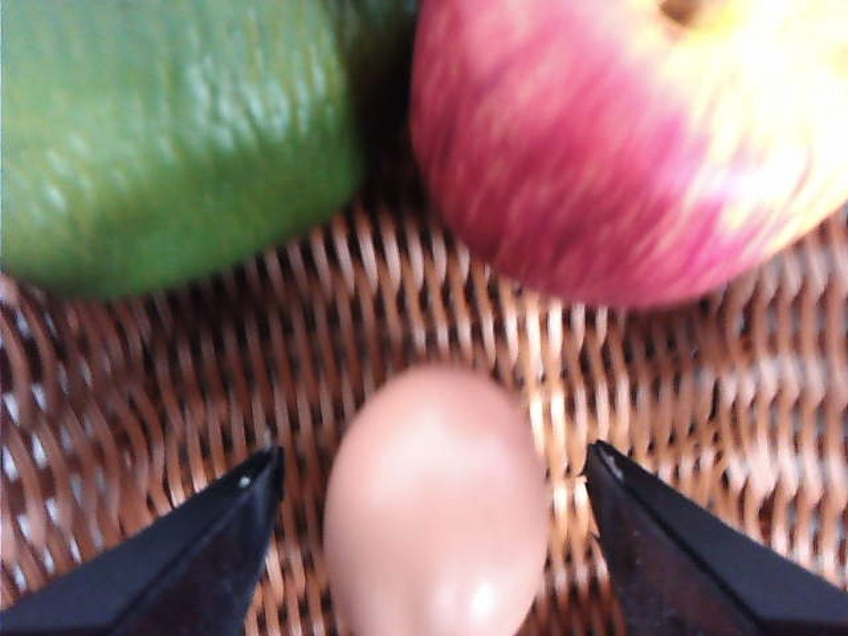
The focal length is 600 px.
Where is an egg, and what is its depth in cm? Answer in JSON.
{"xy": [437, 509], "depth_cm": 10.1}
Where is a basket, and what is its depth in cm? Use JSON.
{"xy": [137, 398], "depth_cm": 13.2}
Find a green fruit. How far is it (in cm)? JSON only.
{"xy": [183, 133], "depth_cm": 8.3}
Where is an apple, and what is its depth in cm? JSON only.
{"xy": [626, 151], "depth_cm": 6.8}
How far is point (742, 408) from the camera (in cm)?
13.6
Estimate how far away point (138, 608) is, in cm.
7.3
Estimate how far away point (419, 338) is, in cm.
13.7
